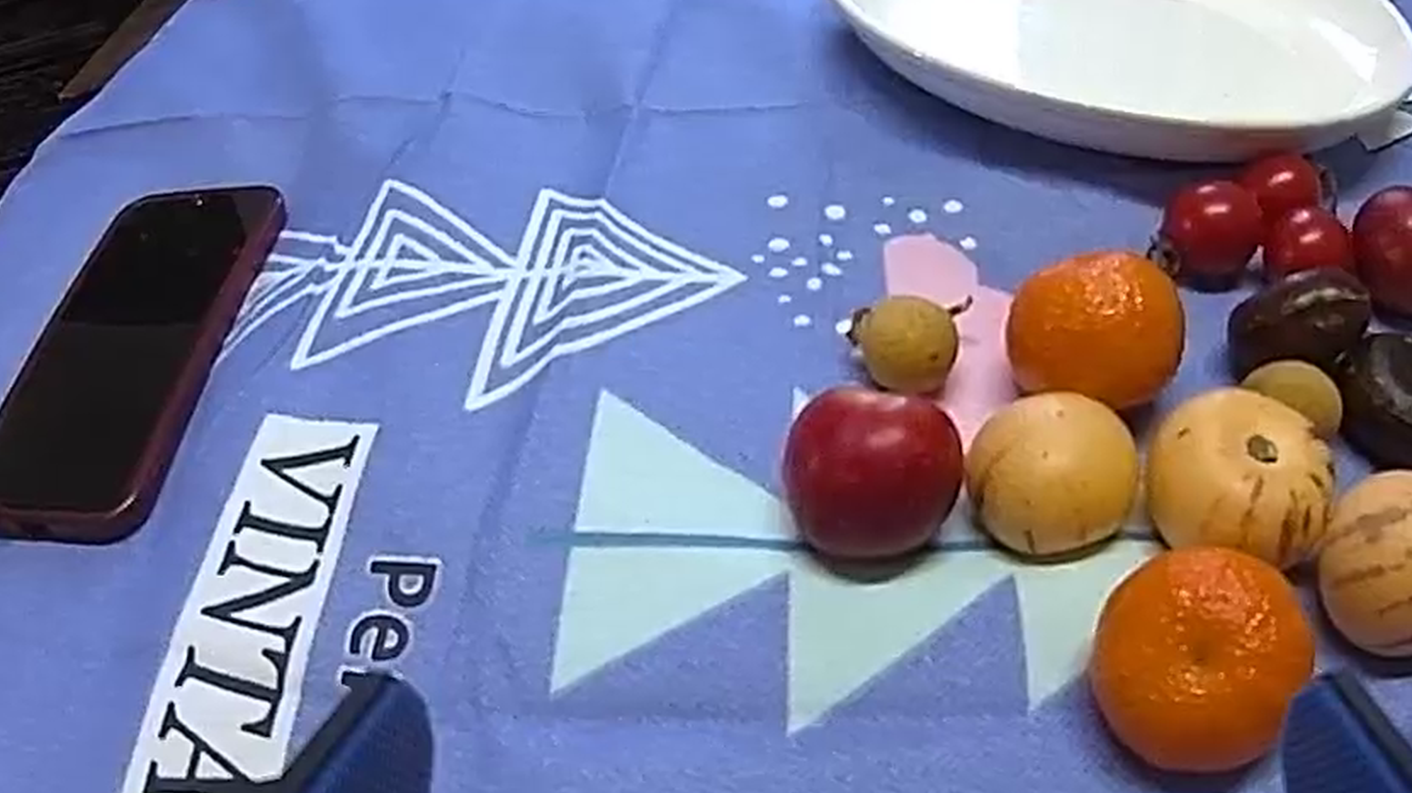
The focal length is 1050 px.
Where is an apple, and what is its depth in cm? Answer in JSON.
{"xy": [875, 469], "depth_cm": 21.8}
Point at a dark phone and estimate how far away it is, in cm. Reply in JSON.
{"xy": [73, 454], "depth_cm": 24.3}
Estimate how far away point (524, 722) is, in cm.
20.1
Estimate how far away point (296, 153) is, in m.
0.352
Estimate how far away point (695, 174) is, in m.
0.345
